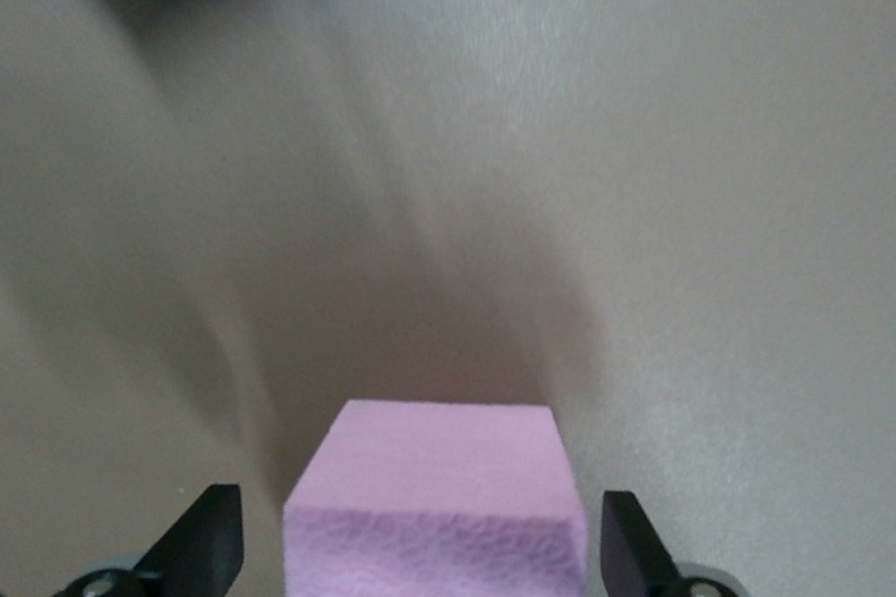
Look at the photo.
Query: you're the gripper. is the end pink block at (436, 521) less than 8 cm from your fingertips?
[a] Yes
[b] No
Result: a
